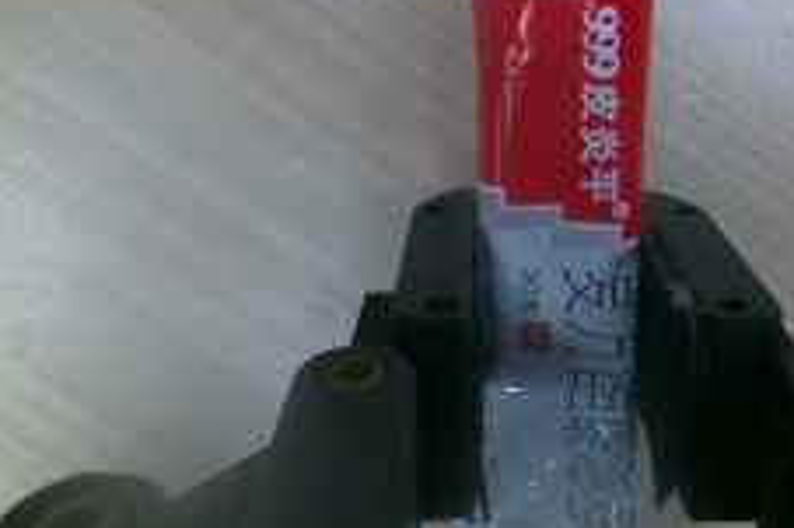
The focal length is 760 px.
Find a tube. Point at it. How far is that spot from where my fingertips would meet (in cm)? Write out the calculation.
Where the fingertips would meet: at (545, 250), depth ≈ 11.2 cm
Tube: at (561, 5), depth ≈ 7.2 cm
Forward = object depth − fingertip depth = 7.2 − 11.2 = -4.0 cm
Right of the fingertips ≈ -0.2 cm
Down from the fingertips ≈ -2.5 cm
Total distance = √(forward² + right² + down²) = √((-4.0)² + (-0.2)² + (-2.5)²) = 4.7 cm
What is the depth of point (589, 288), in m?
0.080
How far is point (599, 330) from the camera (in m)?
0.082
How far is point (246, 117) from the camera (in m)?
0.105
